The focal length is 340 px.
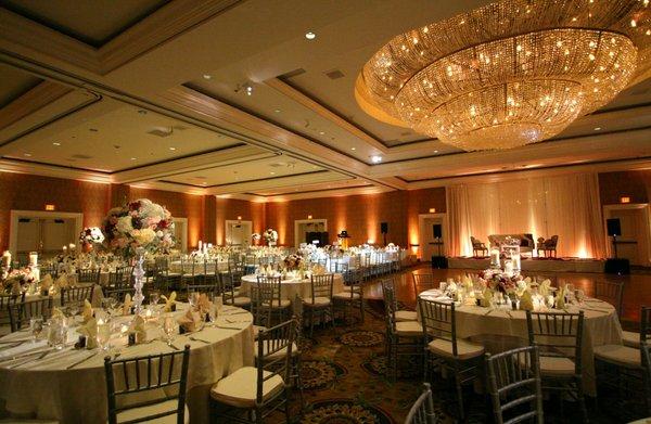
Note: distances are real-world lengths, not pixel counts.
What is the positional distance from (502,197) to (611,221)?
3804 millimetres

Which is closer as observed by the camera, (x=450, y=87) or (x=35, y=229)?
(x=450, y=87)

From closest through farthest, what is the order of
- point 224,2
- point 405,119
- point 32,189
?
1. point 224,2
2. point 405,119
3. point 32,189

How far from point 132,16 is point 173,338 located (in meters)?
3.25

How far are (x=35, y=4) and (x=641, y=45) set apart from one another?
602 centimetres

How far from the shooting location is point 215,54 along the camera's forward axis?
3.68m

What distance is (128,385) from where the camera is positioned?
208cm

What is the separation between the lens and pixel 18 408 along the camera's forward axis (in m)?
2.11

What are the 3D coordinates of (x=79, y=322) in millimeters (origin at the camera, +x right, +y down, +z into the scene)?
(-2267, 1021, 3113)

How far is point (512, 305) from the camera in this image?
11.8ft

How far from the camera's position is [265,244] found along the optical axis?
20.2 metres

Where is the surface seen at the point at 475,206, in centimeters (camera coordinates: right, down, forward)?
(678, -24, 1523)

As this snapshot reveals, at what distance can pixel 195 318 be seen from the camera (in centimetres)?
288

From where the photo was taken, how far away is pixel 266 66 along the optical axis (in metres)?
4.49

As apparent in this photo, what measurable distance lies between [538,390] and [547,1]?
9.61ft

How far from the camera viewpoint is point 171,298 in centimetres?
340

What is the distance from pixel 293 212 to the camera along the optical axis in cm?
2022

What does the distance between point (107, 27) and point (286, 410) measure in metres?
4.26

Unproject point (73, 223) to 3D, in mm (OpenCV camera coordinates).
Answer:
(-8940, 423, 11961)

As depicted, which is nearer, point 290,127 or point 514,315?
point 514,315

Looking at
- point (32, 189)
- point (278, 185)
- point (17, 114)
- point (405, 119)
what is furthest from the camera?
point (278, 185)

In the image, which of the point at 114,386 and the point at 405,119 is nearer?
the point at 114,386

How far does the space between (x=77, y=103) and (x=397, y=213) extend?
1371 centimetres
